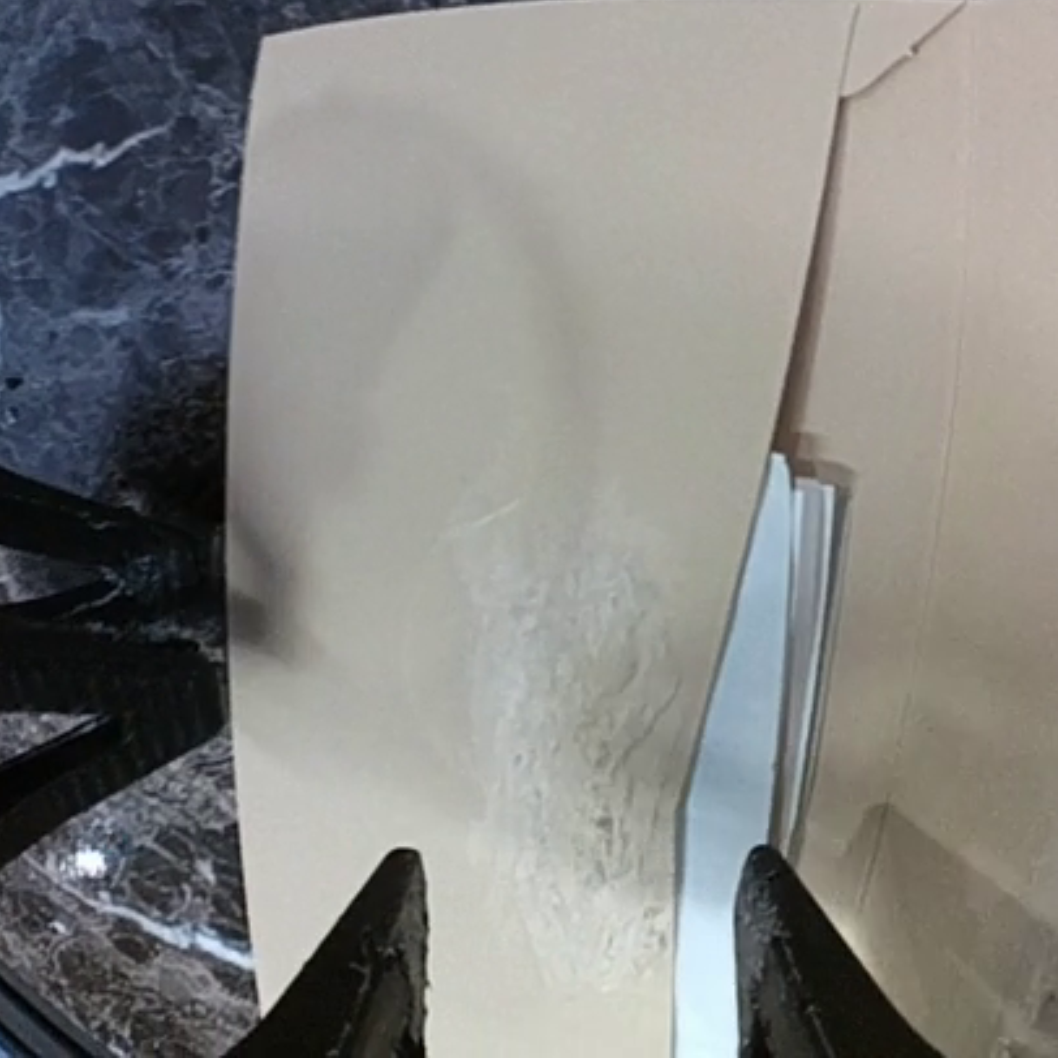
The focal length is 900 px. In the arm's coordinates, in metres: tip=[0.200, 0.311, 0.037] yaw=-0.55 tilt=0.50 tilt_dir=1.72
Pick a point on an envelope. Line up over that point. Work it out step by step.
Envelope: at (499, 329)
Spot straight below the gripper: (644, 792)
Gap right in the image ≈ -0.022 m
Gap up in the image ≈ 0.064 m
Image right, in the arm's axes = (cos(yaw), sin(yaw)) = (cos(-0.55), sin(-0.55)) = (0.853, -0.523)
Image up, in the arm's axes = (-sin(yaw), cos(yaw)) = (0.523, 0.853)
Move = gap right × image right + gap up × image up = -0.022 × (0.853, -0.523) + 0.064 × (0.523, 0.853) = (0.015, 0.066) m
Target = tip + move = (0.200, 0.311) + (0.015, 0.066) = (0.215, 0.377) m
Distance to move = √(0.015² + 0.066²) = 0.068 m
Lined up to begin with (within 0.02 m)? 0.068 ≥ 0.02, so no
